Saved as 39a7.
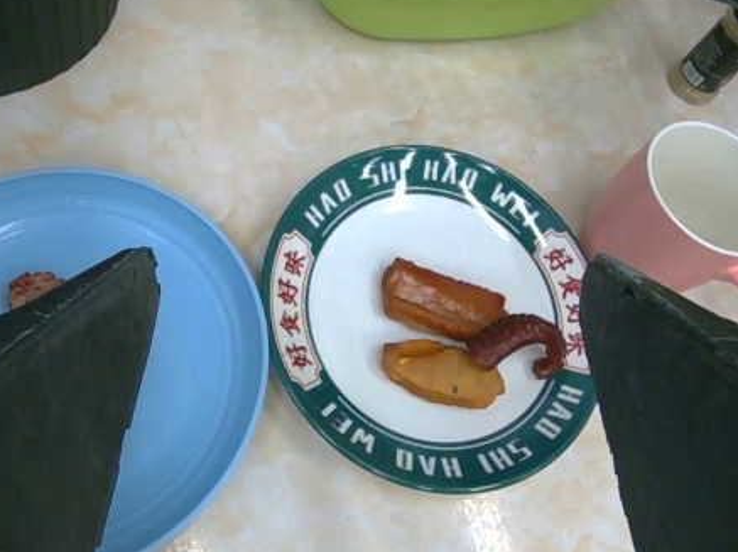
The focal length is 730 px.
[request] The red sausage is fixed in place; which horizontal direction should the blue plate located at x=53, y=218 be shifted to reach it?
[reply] Right.
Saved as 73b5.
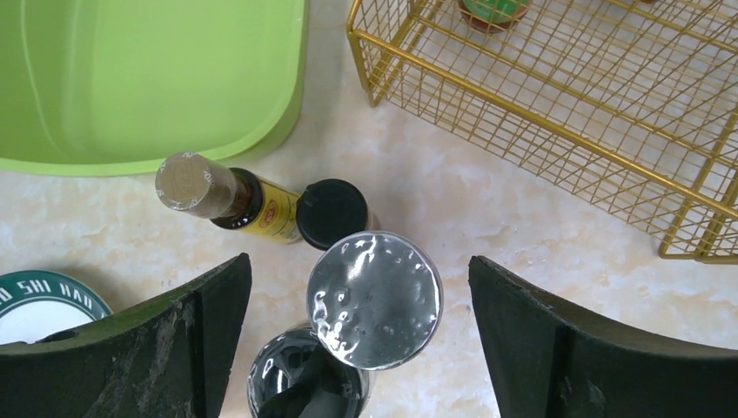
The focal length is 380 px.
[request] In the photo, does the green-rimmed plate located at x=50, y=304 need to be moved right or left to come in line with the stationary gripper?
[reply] Right.
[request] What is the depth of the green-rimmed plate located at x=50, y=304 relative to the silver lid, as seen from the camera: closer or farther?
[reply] Farther.
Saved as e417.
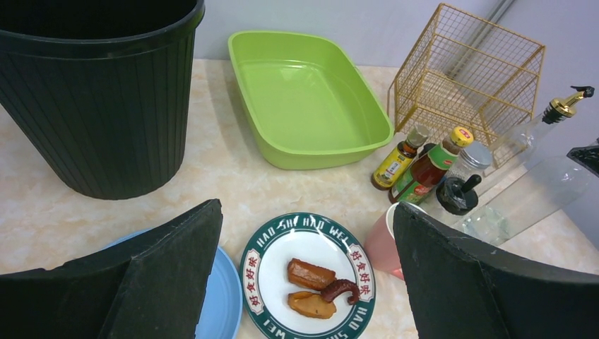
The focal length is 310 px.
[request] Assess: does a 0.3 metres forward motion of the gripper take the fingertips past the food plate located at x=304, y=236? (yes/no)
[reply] Yes.
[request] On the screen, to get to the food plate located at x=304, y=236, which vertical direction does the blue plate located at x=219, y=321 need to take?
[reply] Up.
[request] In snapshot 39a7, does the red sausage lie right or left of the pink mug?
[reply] Left.
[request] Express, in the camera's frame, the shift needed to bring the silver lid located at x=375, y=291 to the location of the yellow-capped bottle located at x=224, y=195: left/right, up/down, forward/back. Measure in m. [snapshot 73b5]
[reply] 0.073 metres left, 0.041 metres up and 0.026 metres forward.
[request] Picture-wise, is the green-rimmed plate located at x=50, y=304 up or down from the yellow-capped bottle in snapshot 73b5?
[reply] Down.
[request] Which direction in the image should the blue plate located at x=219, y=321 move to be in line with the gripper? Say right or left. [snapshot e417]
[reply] Right.
